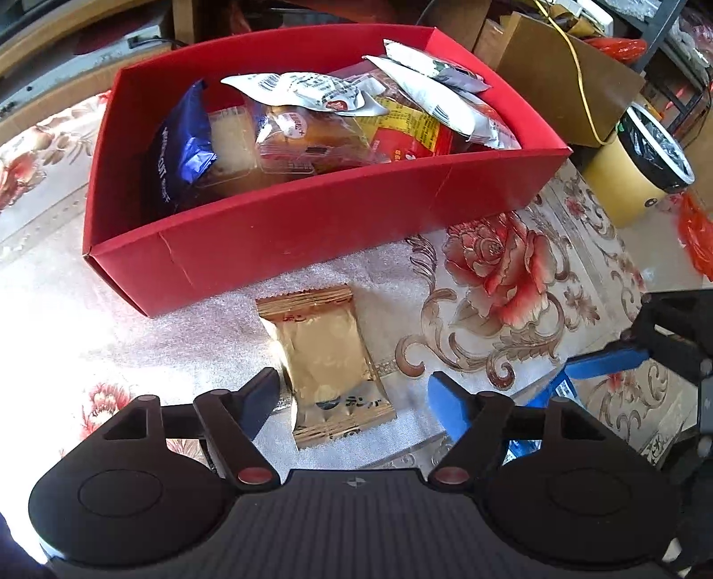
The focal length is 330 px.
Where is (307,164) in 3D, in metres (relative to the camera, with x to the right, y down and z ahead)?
(-0.026, -0.072, 0.164)

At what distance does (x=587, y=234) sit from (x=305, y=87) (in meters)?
0.259

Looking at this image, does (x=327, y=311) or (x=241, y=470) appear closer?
(x=241, y=470)

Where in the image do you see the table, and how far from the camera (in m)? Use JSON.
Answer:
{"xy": [602, 285], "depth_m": 0.225}

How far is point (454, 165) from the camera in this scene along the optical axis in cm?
14.6

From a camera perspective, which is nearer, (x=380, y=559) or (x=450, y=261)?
(x=380, y=559)

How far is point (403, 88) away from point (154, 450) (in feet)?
0.861

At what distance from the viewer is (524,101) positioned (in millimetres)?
193

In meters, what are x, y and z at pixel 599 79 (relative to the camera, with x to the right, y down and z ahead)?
(0.439, -0.399, 0.374)

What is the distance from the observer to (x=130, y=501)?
43 millimetres

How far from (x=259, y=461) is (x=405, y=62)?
0.272 meters

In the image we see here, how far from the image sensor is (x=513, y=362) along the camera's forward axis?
18.5 cm

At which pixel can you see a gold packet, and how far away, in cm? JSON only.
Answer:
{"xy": [325, 365], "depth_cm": 15.6}

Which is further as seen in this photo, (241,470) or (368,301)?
(368,301)

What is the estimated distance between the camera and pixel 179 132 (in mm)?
148

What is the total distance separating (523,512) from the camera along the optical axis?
0.045 metres

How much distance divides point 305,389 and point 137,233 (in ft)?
0.327

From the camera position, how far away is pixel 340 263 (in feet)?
0.628

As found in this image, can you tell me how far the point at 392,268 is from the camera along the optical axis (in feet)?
0.643
